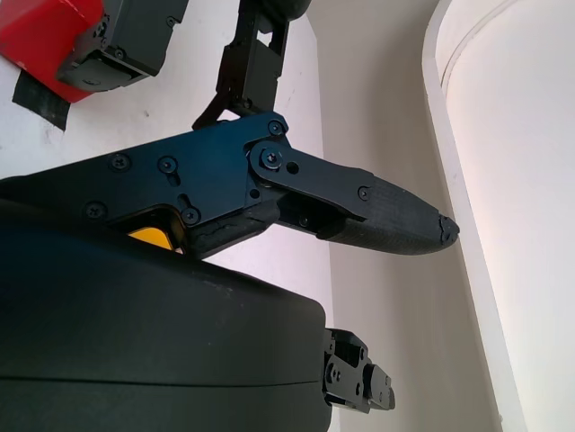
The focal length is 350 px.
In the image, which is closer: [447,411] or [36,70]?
[36,70]

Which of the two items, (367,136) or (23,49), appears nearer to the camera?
(23,49)

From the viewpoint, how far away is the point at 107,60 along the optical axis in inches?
6.57

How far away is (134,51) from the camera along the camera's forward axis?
162 millimetres

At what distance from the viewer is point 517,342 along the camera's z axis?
2.207ft

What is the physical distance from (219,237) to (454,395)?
0.722 metres

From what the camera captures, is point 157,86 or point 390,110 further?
point 390,110

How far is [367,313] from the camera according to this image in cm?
75.5

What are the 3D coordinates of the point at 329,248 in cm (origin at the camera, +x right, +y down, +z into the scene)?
(7.9, 7.4, 81.5)

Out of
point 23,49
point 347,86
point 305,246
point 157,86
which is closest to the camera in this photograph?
point 23,49

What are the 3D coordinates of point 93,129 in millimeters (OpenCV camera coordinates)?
(-129, -56, 226)

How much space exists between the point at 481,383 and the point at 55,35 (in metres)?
0.750

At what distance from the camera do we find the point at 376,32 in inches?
41.82

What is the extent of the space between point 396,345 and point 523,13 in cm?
100.7

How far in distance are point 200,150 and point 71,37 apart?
140 millimetres

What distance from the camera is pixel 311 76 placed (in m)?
0.827

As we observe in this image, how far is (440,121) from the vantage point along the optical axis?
779 mm

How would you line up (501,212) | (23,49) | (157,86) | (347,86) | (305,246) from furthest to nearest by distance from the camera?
(347,86) > (501,212) > (305,246) > (157,86) > (23,49)

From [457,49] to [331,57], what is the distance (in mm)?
392

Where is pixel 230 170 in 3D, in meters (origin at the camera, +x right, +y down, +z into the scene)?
(-0.016, -0.011, 0.087)

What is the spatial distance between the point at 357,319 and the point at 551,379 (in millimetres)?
360

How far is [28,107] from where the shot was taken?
187 millimetres

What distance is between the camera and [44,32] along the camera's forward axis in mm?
164
